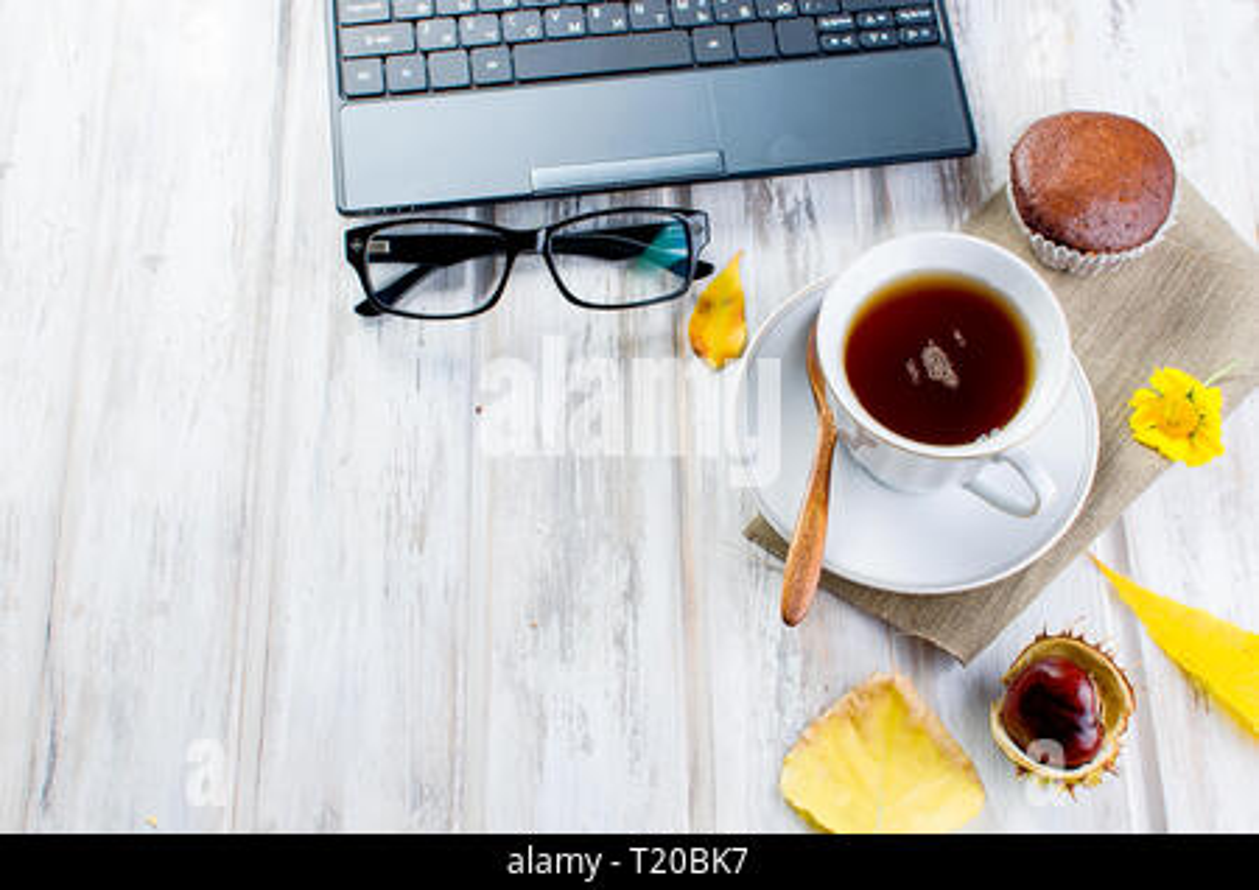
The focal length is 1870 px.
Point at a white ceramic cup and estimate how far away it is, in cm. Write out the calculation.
Pixel: (952, 457)
Endpoints: (902, 239), (1003, 510)
Size in pixels = √((1003 − 902)² + (510 − 239)²) = 289 px
Actual size ≈ 10.5 cm
Distance from the camera = focal length × actual size ÷ size in pixels = 1870 × 10.5 ÷ 289 = 67.9 cm
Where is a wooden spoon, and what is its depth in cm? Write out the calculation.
Pixel: (812, 505)
Endpoints: (798, 622), (815, 326)
Size in pixels = √((815 − 798)² + (622 − 326)²) = 296 px
Actual size ≈ 11.0 cm
Distance from the camera = focal length × actual size ÷ size in pixels = 1870 × 11.0 ÷ 296 = 69.5 cm
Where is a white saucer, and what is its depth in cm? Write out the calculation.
Pixel: (896, 519)
Endpoints: (737, 421), (1058, 538)
Size in pixels = √((1058 − 737)² + (538 − 421)²) = 342 px
Actual size ≈ 13.1 cm
Distance from the camera = focal length × actual size ÷ size in pixels = 1870 × 13.1 ÷ 342 = 71.6 cm
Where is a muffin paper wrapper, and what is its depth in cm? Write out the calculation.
Pixel: (1086, 258)
Endpoints: (1033, 247), (1162, 239)
Size in pixels = √((1162 − 1033)² + (247 − 239)²) = 129 px
Actual size ≈ 5.1 cm
Distance from the camera = focal length × actual size ÷ size in pixels = 1870 × 5.1 ÷ 129 = 73.9 cm
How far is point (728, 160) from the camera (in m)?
0.75
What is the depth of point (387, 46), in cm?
75.0
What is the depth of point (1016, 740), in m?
0.71
